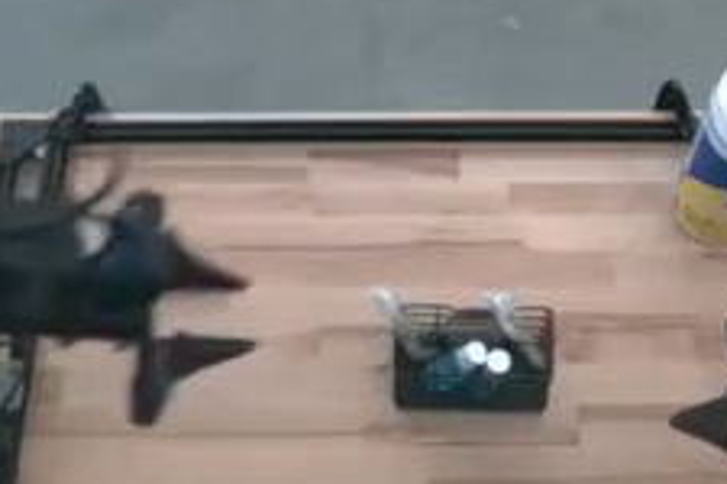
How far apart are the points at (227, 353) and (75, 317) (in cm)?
11.8
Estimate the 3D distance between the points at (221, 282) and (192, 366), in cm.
7.7
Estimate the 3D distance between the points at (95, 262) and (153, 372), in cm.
9.4
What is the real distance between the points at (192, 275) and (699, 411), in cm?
41.8
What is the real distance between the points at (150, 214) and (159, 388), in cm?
15.2
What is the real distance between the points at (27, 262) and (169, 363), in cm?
12.8
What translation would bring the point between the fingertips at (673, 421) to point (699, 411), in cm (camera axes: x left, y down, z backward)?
-2.0, -0.8, 0.3
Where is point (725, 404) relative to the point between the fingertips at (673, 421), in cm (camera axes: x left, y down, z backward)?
-4.1, -1.3, 0.2
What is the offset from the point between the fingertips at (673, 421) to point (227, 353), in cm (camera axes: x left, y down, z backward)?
35.1, -5.5, 1.1
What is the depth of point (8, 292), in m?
0.690
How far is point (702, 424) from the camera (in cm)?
80.9
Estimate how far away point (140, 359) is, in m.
0.743
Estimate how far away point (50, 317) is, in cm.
75.7
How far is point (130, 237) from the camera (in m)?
0.728
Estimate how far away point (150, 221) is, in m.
0.806
